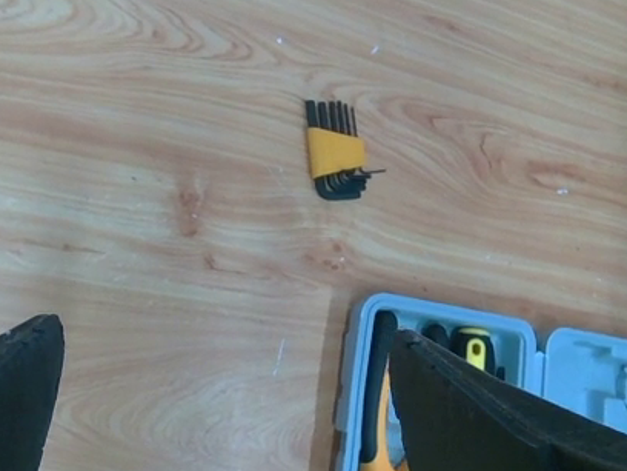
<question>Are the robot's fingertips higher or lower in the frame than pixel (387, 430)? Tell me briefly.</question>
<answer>In the frame, the robot's fingertips appear higher than pixel (387, 430).</answer>
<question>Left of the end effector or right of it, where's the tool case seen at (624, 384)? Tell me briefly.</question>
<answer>Confirmed: right.</answer>
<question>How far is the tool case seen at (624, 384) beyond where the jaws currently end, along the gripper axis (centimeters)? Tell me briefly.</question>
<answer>Roughly 11 centimetres.</answer>
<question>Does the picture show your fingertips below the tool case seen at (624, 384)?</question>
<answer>No.</answer>
